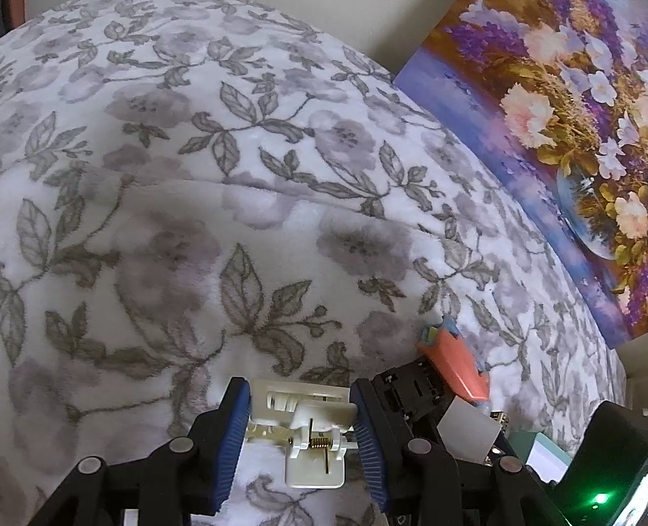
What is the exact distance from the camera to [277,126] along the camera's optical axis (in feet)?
0.795

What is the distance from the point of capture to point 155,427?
130mm

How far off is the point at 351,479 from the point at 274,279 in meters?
0.134

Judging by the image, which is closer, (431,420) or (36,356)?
(36,356)

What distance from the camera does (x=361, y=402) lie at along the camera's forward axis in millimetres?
97

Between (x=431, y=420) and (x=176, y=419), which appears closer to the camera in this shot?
(x=176, y=419)

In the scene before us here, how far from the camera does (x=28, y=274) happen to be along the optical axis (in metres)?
0.126

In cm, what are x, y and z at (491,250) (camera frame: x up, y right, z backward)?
(1.8, 17.3, -29.3)

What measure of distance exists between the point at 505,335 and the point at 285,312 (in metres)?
0.211

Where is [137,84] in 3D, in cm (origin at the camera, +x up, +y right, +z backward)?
(16.3, -15.6, -20.8)

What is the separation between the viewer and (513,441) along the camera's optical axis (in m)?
0.213

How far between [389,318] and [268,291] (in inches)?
3.39

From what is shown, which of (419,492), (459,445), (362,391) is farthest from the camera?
(459,445)

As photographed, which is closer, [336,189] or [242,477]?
[242,477]

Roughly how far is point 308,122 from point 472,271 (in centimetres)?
19.3

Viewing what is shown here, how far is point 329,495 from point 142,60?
0.389 metres

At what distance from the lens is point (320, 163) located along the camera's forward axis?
24.3 cm

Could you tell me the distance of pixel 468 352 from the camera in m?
0.200

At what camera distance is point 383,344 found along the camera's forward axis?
0.666 feet

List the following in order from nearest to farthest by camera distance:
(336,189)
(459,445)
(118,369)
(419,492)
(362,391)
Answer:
1. (419,492)
2. (362,391)
3. (118,369)
4. (459,445)
5. (336,189)

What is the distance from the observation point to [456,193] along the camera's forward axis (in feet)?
0.999

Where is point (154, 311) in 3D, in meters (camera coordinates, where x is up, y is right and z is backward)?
(-0.025, -0.092, -0.153)

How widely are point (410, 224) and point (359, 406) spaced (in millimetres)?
186
